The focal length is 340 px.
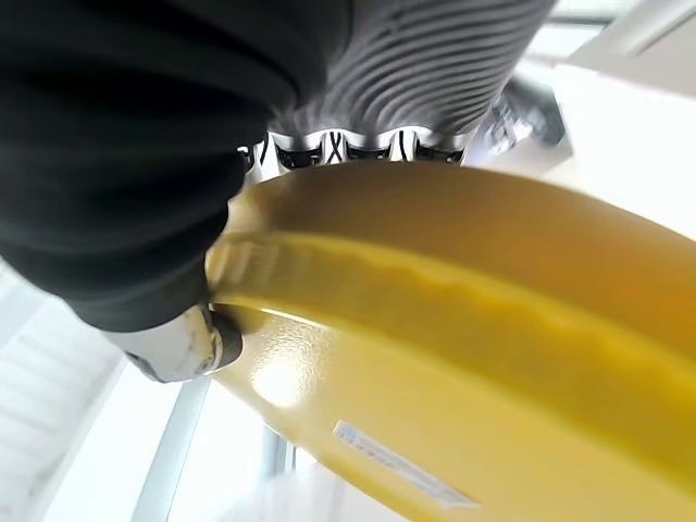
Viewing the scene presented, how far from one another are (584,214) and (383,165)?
0.04 m

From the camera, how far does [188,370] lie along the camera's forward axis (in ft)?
0.32

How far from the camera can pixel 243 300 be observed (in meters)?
0.08

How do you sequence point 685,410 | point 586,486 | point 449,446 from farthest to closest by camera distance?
point 449,446, point 586,486, point 685,410

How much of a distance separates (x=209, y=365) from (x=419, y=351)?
6.7cm

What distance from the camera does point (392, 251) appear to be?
0.223 feet

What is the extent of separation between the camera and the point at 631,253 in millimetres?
62

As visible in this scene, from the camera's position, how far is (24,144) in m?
0.04

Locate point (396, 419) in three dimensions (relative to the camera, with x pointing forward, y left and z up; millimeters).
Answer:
(98, -18, -40)

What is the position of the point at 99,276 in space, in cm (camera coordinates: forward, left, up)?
(5.7, 3.9, 0.0)

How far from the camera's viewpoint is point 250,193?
0.09 metres

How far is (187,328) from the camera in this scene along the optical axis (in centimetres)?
8.3

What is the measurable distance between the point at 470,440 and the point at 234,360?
7.7cm

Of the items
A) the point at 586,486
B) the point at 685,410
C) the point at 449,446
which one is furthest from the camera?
the point at 449,446

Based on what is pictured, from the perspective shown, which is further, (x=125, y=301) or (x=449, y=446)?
(x=449, y=446)

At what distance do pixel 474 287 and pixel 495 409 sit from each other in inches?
0.89

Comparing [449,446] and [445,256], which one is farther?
[449,446]

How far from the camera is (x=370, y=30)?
0.202ft

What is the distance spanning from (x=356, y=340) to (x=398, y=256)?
19mm

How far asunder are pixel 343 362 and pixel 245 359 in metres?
0.05

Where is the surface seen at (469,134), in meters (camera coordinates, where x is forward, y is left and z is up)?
(0.096, -0.038, 0.041)

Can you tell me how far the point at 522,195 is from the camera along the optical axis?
7.0 cm
